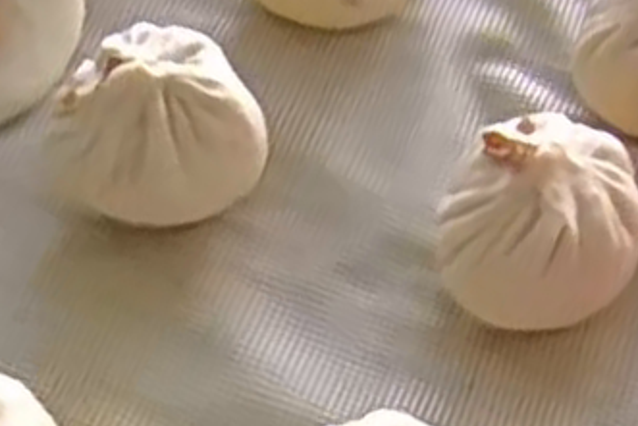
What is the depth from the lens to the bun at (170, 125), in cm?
36.7
